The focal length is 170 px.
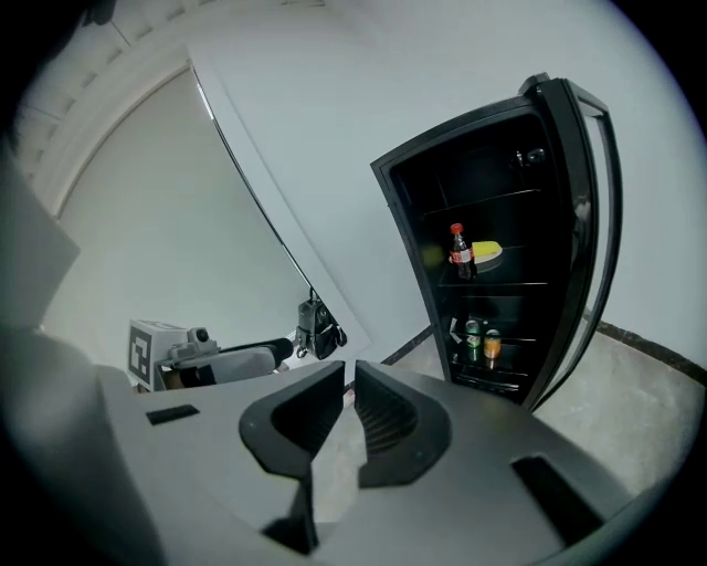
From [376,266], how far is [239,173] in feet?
3.135

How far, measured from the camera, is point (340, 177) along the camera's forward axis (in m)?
0.672

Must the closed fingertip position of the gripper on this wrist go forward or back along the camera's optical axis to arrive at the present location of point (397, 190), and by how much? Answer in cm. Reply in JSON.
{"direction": "forward", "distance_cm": 25.3}

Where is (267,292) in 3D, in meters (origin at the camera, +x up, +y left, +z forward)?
(-0.070, 0.530, 0.961)

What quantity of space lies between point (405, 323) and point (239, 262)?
107.3cm

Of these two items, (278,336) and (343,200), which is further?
(278,336)

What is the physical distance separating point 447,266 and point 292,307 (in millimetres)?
903

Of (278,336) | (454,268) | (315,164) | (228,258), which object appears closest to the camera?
(454,268)

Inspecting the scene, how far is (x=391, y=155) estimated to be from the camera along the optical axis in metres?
0.309

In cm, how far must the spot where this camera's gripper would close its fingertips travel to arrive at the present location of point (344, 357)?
90.7

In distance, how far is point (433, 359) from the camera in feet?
3.060

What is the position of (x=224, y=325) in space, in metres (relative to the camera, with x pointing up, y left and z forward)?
(-0.288, 0.836, 0.906)

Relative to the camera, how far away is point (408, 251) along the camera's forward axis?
43.3cm

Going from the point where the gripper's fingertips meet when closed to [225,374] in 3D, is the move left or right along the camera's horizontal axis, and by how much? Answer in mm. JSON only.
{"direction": "left", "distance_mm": 101}

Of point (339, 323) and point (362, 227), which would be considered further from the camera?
point (339, 323)

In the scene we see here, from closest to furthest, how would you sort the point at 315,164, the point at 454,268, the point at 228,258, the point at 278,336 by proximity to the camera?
the point at 454,268
the point at 315,164
the point at 228,258
the point at 278,336

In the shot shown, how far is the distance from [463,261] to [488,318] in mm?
515

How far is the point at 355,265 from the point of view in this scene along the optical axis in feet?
2.626

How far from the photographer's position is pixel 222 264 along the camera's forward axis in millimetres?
839

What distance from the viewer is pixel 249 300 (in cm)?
93.2

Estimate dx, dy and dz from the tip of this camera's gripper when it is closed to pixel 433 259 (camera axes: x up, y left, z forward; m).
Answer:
(0.117, -0.241, 0.355)

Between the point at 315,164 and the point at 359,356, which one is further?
the point at 359,356

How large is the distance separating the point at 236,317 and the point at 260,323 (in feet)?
0.506

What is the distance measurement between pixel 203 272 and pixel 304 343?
0.747m

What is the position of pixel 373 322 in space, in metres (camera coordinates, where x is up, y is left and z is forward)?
(-0.231, -0.112, 0.918)

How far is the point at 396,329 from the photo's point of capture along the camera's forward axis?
0.982 metres

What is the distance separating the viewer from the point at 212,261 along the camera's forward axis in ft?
2.672
